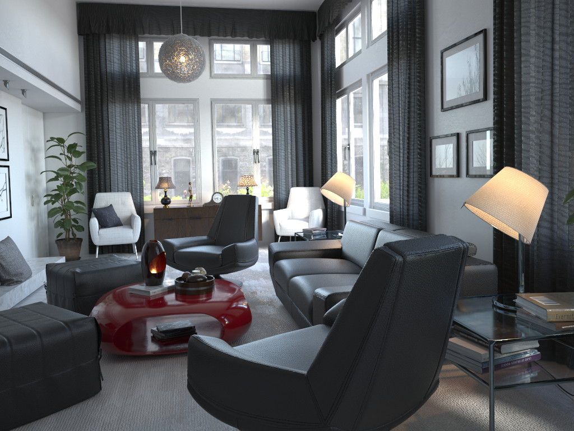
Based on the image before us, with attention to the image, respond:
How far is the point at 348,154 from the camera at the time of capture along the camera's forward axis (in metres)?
6.27

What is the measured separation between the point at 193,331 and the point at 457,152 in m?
2.23

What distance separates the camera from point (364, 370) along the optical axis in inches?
54.0

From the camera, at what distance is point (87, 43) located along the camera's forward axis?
21.4 ft

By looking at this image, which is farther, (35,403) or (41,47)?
(41,47)

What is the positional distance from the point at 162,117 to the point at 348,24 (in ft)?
9.11

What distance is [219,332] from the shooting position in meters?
3.15

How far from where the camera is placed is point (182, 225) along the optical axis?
21.1 ft

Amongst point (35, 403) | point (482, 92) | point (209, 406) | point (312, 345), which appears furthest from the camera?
point (482, 92)

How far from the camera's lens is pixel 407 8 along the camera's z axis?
4.21 metres

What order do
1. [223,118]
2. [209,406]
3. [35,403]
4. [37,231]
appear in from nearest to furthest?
[209,406], [35,403], [37,231], [223,118]

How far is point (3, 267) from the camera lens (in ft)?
13.3

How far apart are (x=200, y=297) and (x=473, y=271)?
1517 mm

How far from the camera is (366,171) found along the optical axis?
18.2ft

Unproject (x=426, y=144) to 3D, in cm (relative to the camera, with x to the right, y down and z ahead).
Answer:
(116, -42, 413)

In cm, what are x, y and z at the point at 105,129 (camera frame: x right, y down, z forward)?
(-240, -87, 656)

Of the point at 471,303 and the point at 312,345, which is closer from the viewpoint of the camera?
the point at 312,345

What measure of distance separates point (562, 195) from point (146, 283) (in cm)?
240

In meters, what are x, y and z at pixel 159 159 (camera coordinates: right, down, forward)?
(-1.76, -0.49, 6.85)

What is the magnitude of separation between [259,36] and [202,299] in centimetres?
488

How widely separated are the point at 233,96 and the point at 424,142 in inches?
142

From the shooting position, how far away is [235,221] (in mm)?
4780

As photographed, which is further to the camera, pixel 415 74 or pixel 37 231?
pixel 37 231
